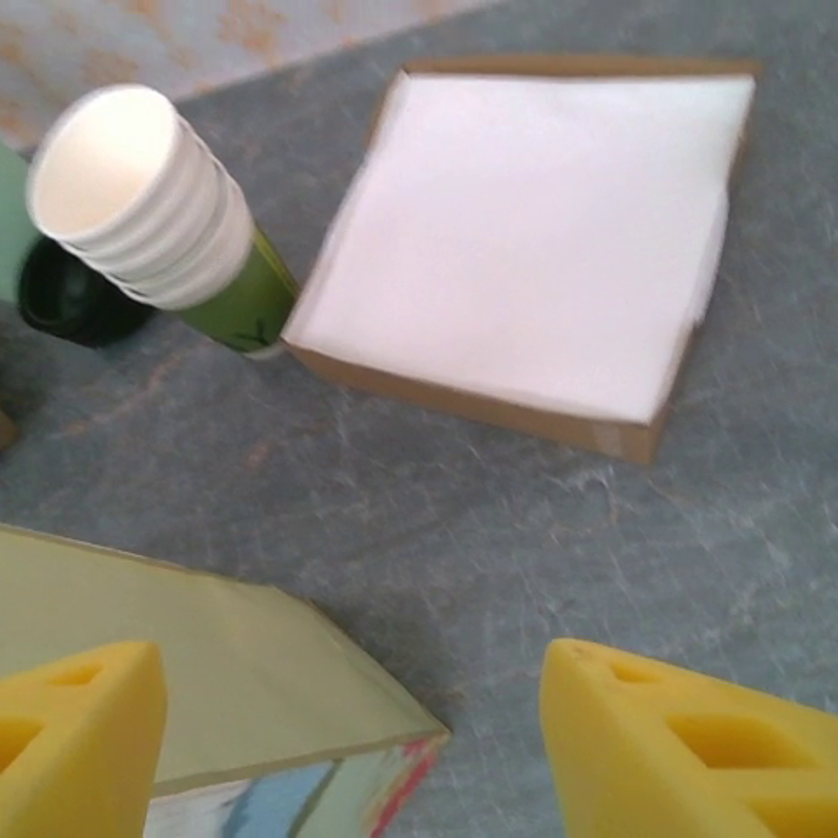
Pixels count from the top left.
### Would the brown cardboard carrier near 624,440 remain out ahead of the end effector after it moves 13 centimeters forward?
yes

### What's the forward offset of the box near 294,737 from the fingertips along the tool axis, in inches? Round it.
around 3 inches

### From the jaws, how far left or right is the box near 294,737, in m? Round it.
left 0.02 meters

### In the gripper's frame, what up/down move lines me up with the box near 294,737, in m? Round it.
down 0.12 meters

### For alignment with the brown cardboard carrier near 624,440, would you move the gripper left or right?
right

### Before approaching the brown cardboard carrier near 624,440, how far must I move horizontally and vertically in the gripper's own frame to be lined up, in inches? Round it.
right 5 inches, then down 3 inches

